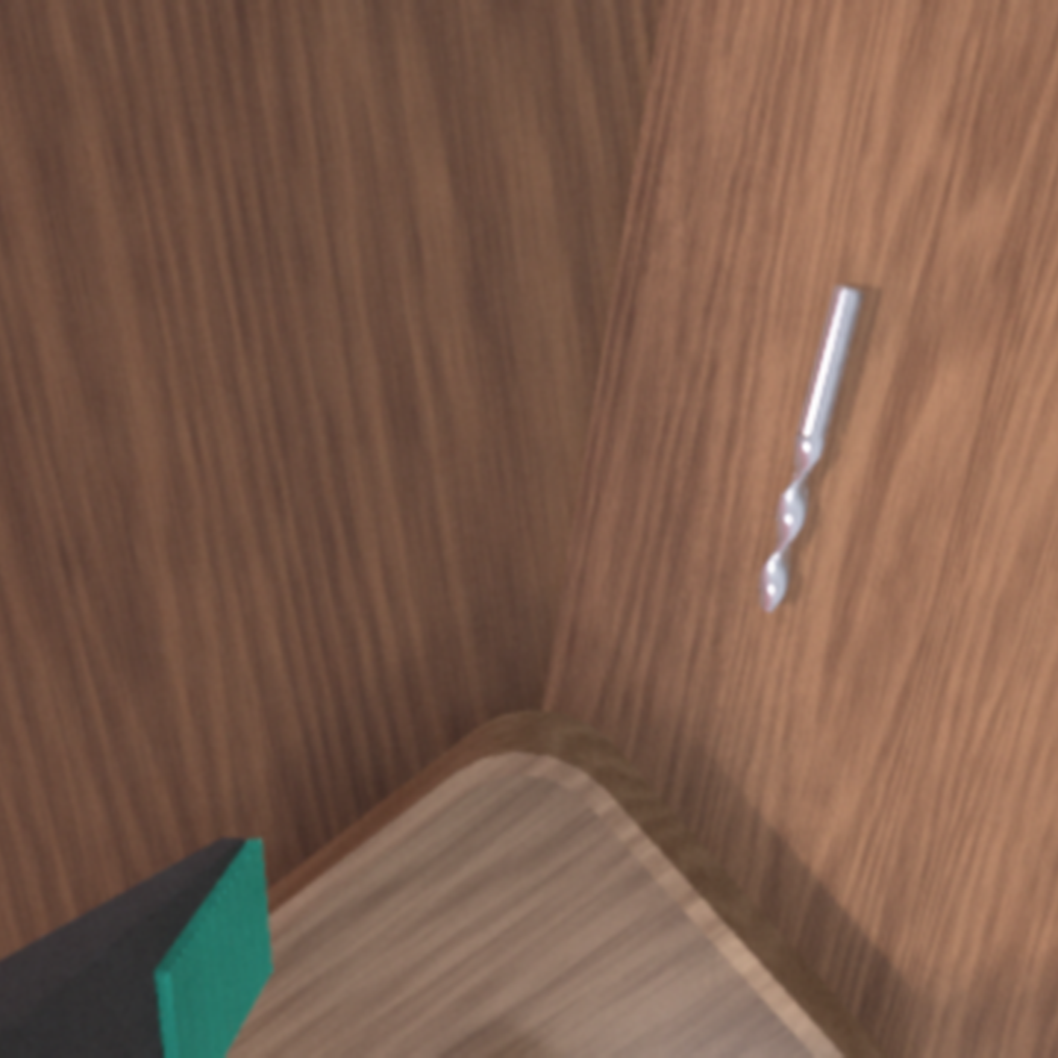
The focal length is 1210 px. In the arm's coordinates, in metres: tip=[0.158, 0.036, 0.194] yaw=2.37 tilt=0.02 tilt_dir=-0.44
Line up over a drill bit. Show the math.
Drill bit: pixel (812, 436)
Where the gripper would land: (697, 485)
Offset right in the picture ≈ 0.028 m
Offset up in the picture ≈ 0.015 m
Picture right, in the arm's axes = (cos(yaw), sin(yaw)) = (cos(2.37), sin(2.37)) = (-0.717, 0.697)
Picture up, in the arm's axes = (-sin(yaw), cos(yaw)) = (-0.697, -0.717)
Move = offset right × picture right + offset up × picture up = 0.028 × (-0.717, 0.697) + 0.015 × (-0.697, -0.717) = (-0.031, 0.009) m
Target = tip + move = (0.158, 0.036) + (-0.031, 0.009) = (0.127, 0.045) m
Length of the move = √((-0.031)² + 0.009²) = 0.032 m
Lined up before moving (within 0.02 m)? 0.032 ≥ 0.02, so no
